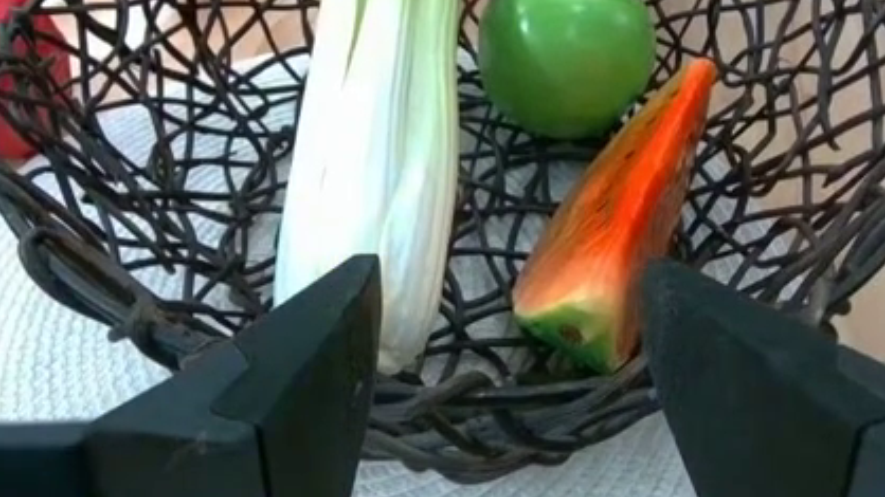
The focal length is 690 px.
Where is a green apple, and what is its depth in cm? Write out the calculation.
Position in the image: (566, 45)
Endpoints: (479, 51), (655, 51)
Size in pixels = 655 - 479 = 176 px
Real size ~ 7.7 cm
Distance from the camera = focal length * real size / size in pixels = 690 * 7.7 / 176 = 30.2 cm
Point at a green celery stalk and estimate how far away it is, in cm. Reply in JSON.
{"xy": [392, 96], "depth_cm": 22.5}
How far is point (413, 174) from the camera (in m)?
0.212
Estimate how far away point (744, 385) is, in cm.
7.5
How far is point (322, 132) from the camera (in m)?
0.219
